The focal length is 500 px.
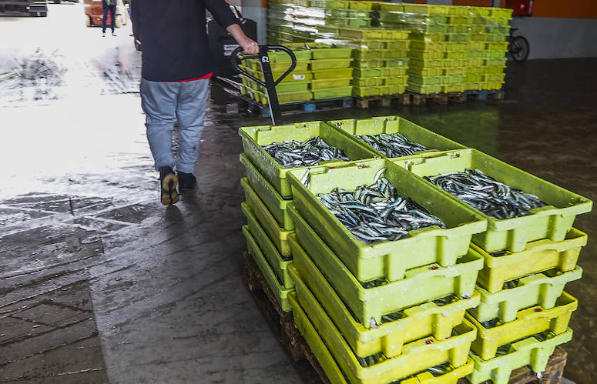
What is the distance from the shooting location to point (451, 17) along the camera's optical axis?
25.4 ft

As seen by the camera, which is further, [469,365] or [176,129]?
[176,129]

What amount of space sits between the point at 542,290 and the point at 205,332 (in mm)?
1750

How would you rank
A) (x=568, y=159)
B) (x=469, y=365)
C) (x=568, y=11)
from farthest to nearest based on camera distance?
(x=568, y=11), (x=568, y=159), (x=469, y=365)

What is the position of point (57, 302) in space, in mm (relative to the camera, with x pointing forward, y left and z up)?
(3164, 1388, -631)

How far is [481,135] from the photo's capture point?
21.3 feet

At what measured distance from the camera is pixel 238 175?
513 centimetres

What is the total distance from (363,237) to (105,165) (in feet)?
13.7

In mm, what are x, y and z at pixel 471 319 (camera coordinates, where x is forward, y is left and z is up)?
(2038, -714, -520)

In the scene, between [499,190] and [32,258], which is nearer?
[499,190]

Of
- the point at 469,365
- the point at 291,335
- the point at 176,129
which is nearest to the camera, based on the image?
the point at 469,365

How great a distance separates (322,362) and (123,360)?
3.51 feet

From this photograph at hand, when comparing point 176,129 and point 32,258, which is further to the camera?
point 176,129

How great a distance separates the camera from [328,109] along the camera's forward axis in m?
7.80

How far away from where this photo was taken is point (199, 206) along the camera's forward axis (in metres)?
4.42

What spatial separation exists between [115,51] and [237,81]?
6.76m

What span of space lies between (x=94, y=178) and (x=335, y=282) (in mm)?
3757

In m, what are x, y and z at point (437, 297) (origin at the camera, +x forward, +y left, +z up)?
(1.93, -0.55, -0.40)

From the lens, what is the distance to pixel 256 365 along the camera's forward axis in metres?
2.60

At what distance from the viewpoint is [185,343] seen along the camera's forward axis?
2772 mm

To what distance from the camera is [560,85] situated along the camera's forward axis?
1058 centimetres

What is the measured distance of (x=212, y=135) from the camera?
21.4 ft

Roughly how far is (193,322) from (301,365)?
749mm
